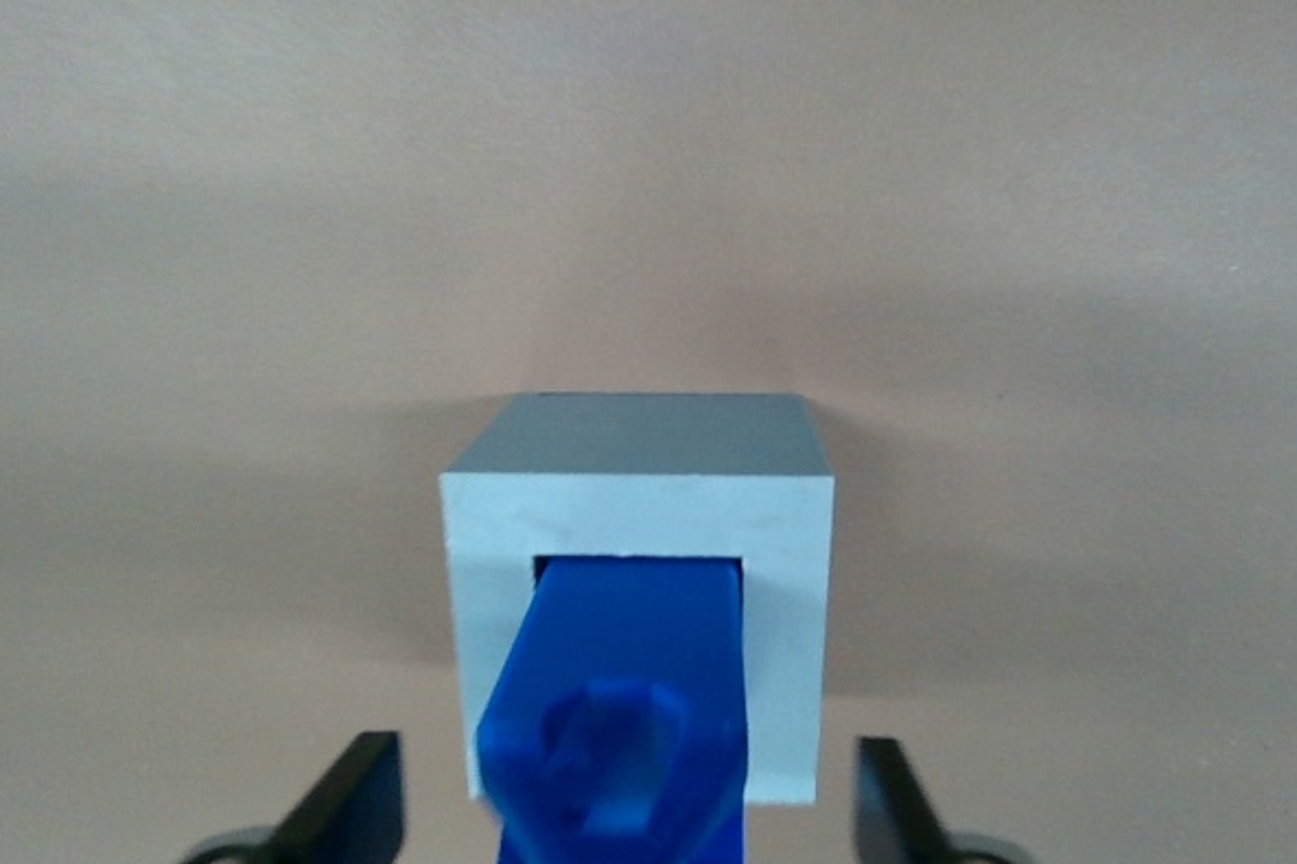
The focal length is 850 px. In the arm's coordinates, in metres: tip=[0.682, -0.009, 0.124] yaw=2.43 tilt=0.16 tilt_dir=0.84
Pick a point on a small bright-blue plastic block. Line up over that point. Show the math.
Small bright-blue plastic block: pixel (611, 729)
Where the gripper would land: (643, 741)
Error right in the image: about -0.005 m
Error up in the image: about 0.005 m
Image right, in the arm's axes = (cos(yaw), sin(yaw)) = (cos(2.43), sin(2.43)) = (-0.757, 0.653)
Image up, in the arm's axes = (-sin(yaw), cos(yaw)) = (-0.653, -0.757)
Move = error right * image right + error up * image up = -0.005 * (-0.757, 0.653) + 0.005 * (-0.653, -0.757) = (0.001, -0.007) m
New position = tip + move = (0.682, -0.009) + (0.001, -0.007) = (0.683, -0.016) m
Length of the move = sqrt(0.001^2 + (-0.007)^2) = 0.007 m
Lined up before the move (within 0.02 m)? 0.007 < 0.02, so yes
